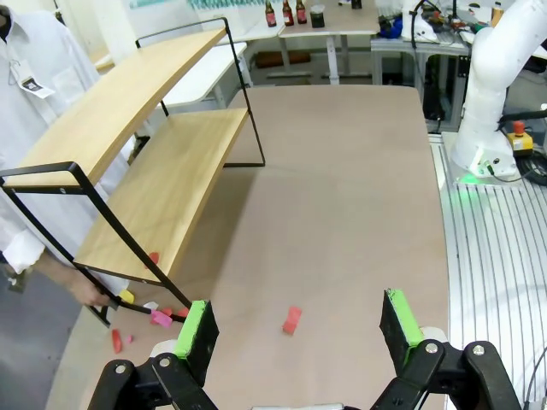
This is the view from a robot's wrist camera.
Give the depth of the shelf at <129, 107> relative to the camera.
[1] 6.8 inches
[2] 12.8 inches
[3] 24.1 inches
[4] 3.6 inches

2

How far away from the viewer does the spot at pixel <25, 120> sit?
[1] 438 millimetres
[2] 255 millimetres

1

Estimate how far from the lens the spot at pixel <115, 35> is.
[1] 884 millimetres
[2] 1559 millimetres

2

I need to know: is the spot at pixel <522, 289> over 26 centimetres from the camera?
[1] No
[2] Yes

2

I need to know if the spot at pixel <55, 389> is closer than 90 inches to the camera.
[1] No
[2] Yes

2

